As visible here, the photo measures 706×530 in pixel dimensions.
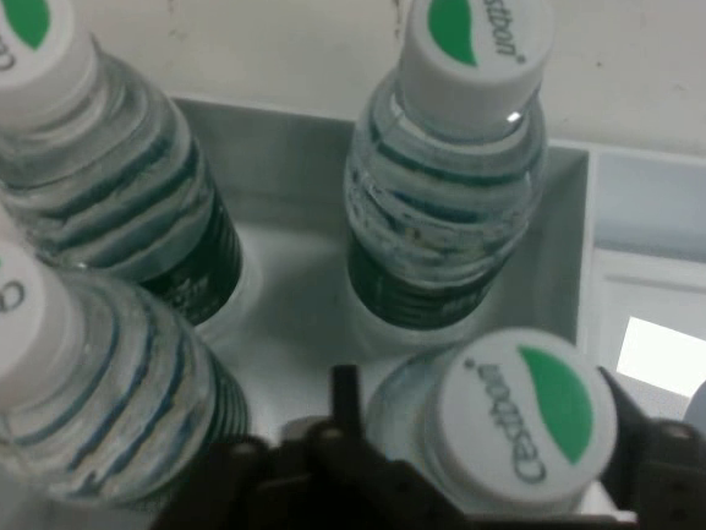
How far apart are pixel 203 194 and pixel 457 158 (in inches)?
3.55

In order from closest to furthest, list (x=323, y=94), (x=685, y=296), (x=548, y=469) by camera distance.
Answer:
(x=548, y=469) → (x=685, y=296) → (x=323, y=94)

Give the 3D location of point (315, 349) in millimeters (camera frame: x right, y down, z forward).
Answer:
(-17, 37, 327)

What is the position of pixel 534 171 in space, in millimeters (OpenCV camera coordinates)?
(49, -25, 201)

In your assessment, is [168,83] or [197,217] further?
[168,83]

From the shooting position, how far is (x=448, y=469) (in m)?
0.135

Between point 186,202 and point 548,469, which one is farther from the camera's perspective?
point 186,202

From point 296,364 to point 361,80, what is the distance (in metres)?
0.149

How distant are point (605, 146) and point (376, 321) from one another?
110mm

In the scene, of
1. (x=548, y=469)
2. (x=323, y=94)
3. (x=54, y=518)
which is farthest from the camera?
(x=323, y=94)

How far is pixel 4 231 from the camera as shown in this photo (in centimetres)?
35.1

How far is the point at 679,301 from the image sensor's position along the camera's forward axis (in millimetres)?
255

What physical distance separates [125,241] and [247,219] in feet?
0.429

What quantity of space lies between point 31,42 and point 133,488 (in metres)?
0.118

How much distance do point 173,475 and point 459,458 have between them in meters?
0.112

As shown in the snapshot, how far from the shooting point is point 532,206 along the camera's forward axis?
213mm

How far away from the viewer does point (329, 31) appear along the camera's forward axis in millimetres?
385

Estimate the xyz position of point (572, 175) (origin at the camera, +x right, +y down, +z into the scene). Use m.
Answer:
(0.084, -0.034, 0.286)

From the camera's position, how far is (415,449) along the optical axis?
0.145m

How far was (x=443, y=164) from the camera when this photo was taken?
0.189 meters

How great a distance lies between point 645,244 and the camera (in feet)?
1.082

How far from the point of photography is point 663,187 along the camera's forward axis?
28.8 centimetres

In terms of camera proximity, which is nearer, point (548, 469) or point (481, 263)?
point (548, 469)
